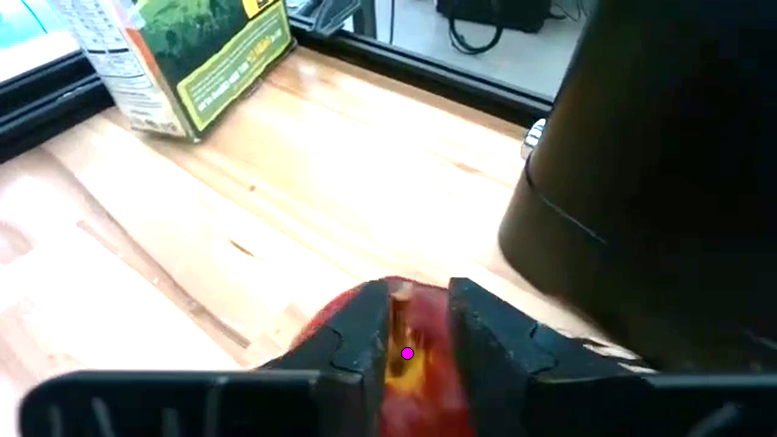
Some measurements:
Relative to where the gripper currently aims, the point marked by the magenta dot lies 5 mm to the left and 11 mm down.
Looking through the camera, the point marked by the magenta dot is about 100 mm away.
